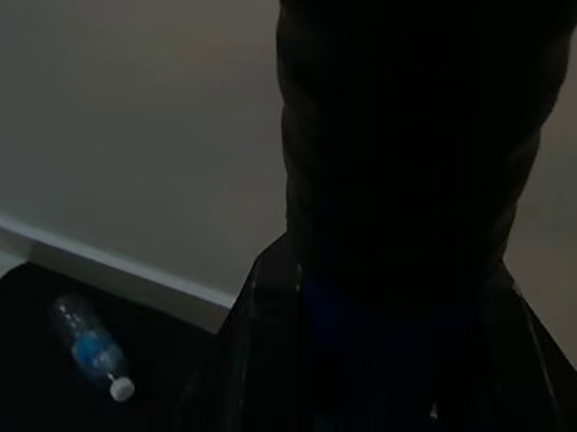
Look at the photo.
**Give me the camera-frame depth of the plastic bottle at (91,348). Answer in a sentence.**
The depth at the plastic bottle at (91,348) is 977 mm.

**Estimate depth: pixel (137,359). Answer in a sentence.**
The distance from the camera to pixel (137,359) is 1007 mm.

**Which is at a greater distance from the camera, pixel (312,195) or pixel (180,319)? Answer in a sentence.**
For pixel (312,195) versus pixel (180,319), the deeper object is pixel (180,319).

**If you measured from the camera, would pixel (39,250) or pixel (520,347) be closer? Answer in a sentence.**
Between pixel (39,250) and pixel (520,347), the one closer to the camera is pixel (520,347).

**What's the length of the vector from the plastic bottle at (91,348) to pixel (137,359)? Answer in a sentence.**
A straight line from the plastic bottle at (91,348) to pixel (137,359) would be 65 mm long.

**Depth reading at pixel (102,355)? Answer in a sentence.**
The z-distance from the camera to pixel (102,355) is 975 mm.

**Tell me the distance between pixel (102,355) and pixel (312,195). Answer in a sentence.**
The actual distance between pixel (102,355) and pixel (312,195) is close to 956 mm.

